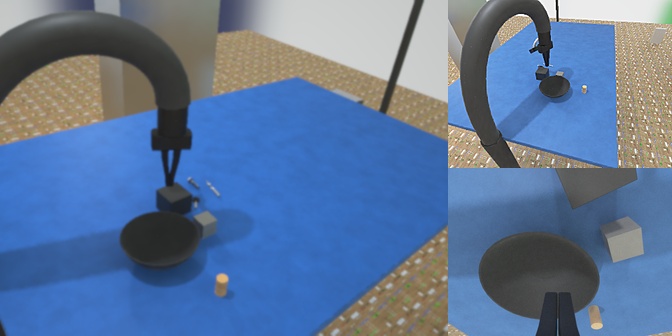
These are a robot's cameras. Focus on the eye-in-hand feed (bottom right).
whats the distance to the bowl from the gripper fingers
roughly 18.1 centimetres
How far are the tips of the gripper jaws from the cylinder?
roughly 24.8 centimetres
